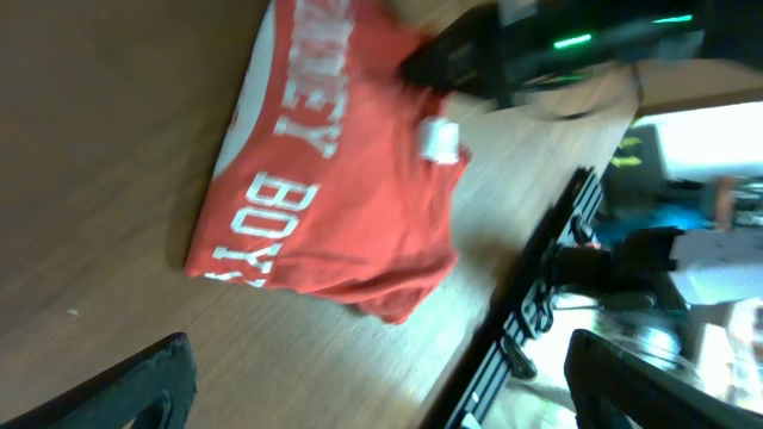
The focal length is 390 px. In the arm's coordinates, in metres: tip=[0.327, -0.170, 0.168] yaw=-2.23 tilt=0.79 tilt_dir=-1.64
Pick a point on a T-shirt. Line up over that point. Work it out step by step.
T-shirt: at (324, 225)
Where the gripper would land: (190, 259)
Offset right in the image ≈ 0.082 m
Offset up in the image ≈ 0.018 m
Image right, in the arm's axes = (cos(yaw), sin(yaw)) = (cos(-2.23), sin(-2.23)) = (-0.612, -0.790)
Image up, in the arm's axes = (-sin(yaw), cos(yaw)) = (0.790, -0.612)
Move = offset right × image right + offset up × image up = 0.082 × (-0.612, -0.790) + 0.018 × (0.790, -0.612) = (-0.036, -0.076) m
Target = tip + move = (0.327, -0.170) + (-0.036, -0.076) = (0.291, -0.246) m
Length of the move = √((-0.036)² + (-0.076)²) = 0.084 m
Lined up before moving (within 0.02 m)? 0.084 ≥ 0.02, so no
